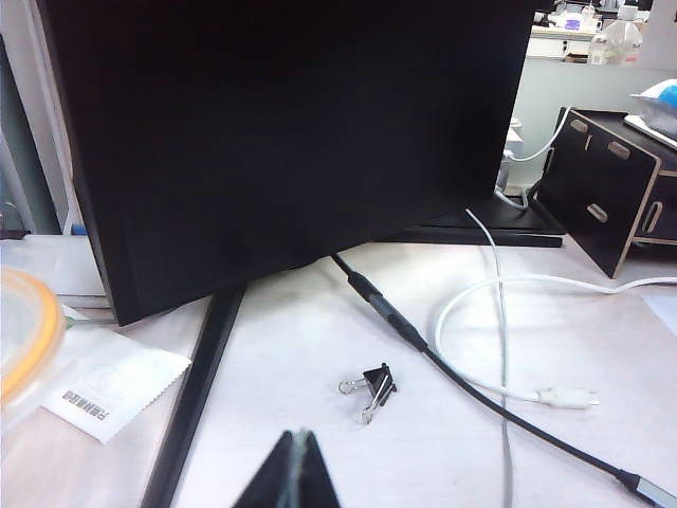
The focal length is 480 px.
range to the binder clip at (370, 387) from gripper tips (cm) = 21.6
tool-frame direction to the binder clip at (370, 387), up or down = down
